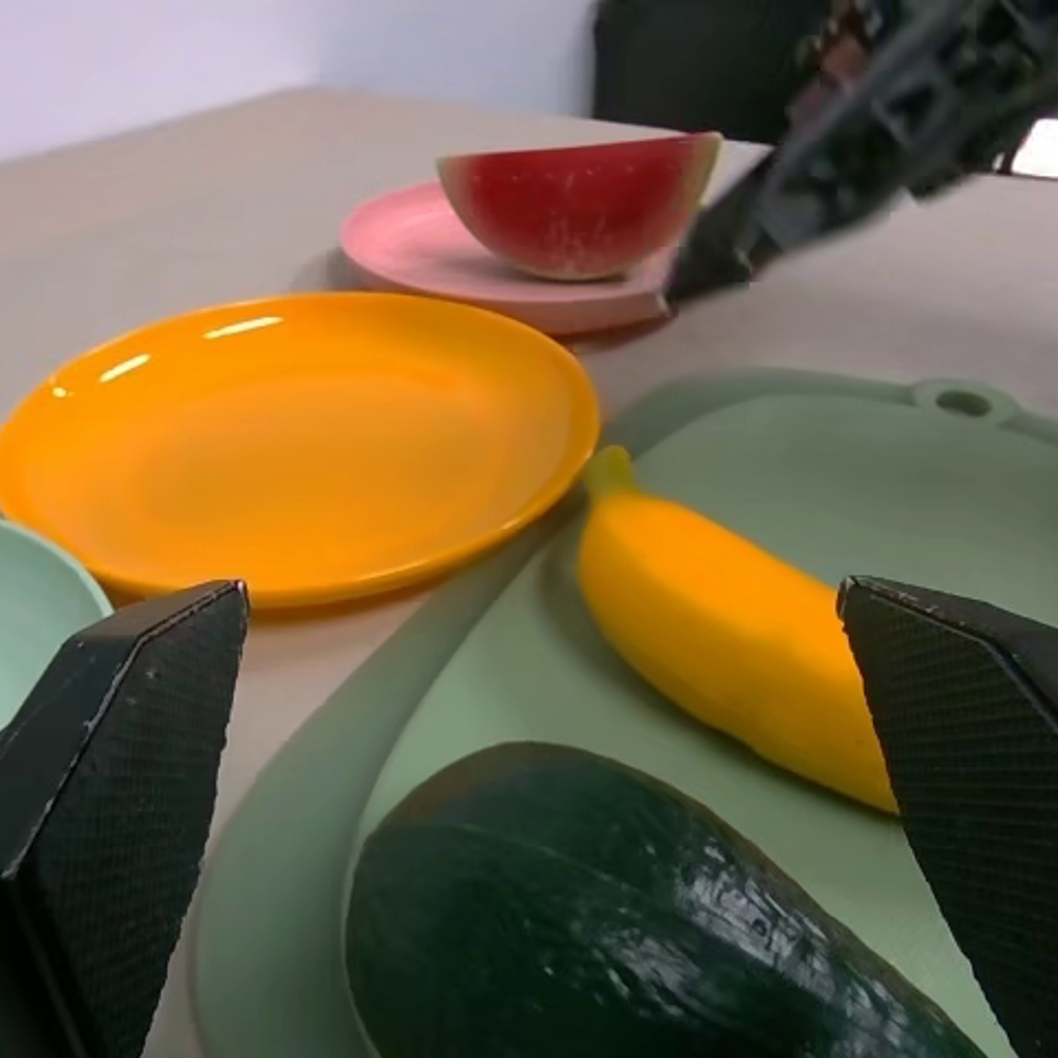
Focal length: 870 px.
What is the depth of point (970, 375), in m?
0.35
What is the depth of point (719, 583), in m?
0.19
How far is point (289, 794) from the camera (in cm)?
18.6
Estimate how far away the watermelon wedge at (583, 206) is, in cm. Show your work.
Actual size ≈ 5.8 cm
Endpoints: (579, 149), (590, 279)
Size in pixels = √((590 − 579)² + (279 − 149)²) = 130 px
Distance = focal length × actual size / size in pixels = 870 × 5.8 / 130 = 38.8 cm
